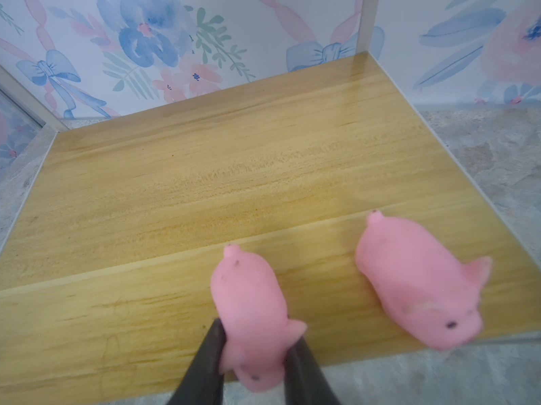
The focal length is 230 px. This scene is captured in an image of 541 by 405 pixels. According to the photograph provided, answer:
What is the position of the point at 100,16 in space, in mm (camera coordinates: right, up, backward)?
(-278, 287, -352)

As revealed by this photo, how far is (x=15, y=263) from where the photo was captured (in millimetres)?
134

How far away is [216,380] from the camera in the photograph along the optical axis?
0.069 m

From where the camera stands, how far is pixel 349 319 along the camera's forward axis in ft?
0.331

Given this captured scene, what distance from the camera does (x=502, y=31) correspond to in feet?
1.062

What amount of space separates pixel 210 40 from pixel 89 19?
0.207 metres

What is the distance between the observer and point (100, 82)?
1.478 feet

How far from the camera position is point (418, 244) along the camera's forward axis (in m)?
0.089

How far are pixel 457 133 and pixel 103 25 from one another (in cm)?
58.3

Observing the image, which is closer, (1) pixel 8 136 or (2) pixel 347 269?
(2) pixel 347 269

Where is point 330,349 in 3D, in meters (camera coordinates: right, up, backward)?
(0.024, -0.057, -0.096)

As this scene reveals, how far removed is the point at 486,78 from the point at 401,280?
0.447 metres

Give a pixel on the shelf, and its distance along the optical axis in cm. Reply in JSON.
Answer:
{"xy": [192, 168], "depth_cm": 15.6}

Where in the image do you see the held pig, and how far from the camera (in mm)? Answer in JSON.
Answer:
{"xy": [252, 308], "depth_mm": 80}

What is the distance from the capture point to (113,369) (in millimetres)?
99

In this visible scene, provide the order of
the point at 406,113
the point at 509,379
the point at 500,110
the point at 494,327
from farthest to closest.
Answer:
the point at 500,110, the point at 509,379, the point at 406,113, the point at 494,327

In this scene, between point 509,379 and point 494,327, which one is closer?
point 494,327

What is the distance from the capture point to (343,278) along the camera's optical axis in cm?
10.9

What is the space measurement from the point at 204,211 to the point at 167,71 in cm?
39.8
